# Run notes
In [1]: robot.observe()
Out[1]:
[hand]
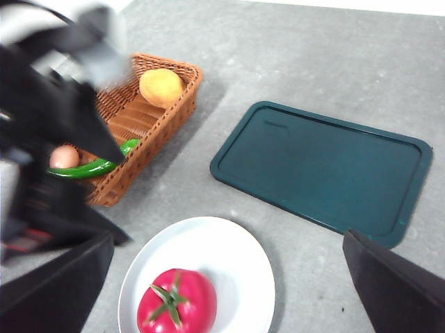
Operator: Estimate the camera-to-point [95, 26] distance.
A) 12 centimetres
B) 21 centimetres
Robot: B)
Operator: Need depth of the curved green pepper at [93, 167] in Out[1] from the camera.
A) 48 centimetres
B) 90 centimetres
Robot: A)
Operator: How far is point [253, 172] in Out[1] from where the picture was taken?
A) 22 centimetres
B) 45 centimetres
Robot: B)
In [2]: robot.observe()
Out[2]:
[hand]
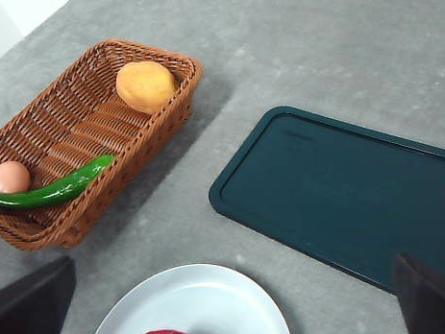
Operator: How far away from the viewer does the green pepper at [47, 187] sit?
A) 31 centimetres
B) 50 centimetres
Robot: B)
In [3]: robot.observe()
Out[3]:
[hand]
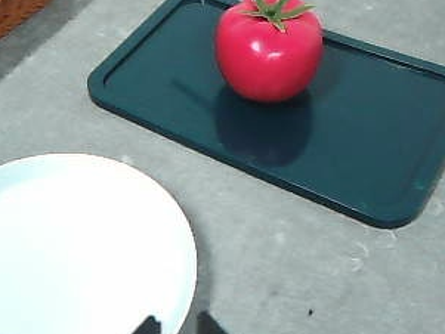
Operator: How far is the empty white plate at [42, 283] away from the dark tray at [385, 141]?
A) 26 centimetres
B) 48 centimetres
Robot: A)
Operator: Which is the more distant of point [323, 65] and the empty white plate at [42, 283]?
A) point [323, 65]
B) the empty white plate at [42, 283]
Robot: A)
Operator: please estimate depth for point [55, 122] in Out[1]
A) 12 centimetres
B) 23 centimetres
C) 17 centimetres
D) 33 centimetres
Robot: B)
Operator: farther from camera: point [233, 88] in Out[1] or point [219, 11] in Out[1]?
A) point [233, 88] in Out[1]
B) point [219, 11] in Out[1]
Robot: B)
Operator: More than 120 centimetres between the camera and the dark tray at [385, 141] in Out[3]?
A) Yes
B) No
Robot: B)
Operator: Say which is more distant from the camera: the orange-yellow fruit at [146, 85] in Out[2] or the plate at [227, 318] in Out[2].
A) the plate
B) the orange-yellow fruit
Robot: B)
